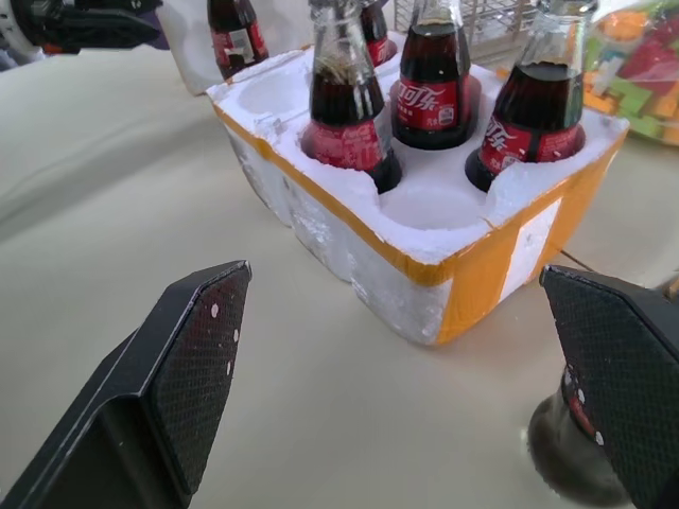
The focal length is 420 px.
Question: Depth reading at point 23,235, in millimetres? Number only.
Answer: 417

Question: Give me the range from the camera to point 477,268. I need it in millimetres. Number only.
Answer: 218

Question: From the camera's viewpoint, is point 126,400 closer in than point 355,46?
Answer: Yes

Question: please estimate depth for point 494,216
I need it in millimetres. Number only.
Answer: 208

